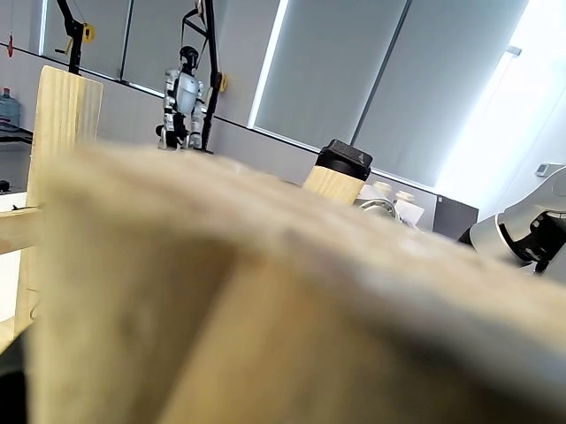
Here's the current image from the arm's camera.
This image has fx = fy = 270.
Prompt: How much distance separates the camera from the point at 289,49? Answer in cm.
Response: The point at 289,49 has a depth from the camera of 237.0 cm.

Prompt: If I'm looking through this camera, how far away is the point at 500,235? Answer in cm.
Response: The point at 500,235 sits 30.8 cm from the camera.

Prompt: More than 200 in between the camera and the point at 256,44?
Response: Nope.

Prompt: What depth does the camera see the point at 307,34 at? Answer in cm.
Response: The point at 307,34 has a depth from the camera of 231.2 cm.

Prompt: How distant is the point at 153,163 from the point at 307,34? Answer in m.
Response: In the real scene, the point at 307,34 and the point at 153,163 are separated by 2.815 m, point to point.

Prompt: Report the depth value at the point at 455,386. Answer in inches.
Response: The range from the camera to the point at 455,386 is 1.8 in.

